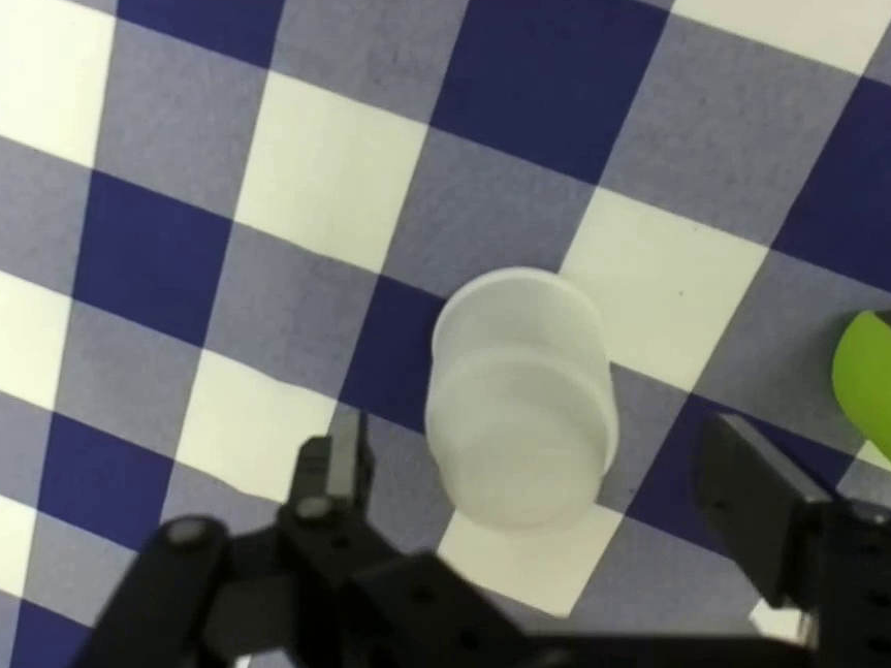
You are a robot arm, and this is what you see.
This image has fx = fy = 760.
[request] I'm curious how wide the salt cellar is.
[reply] 3.7 centimeters
[request] In this picture, how far from the camera is the salt cellar?
[reply] 13.9 centimeters
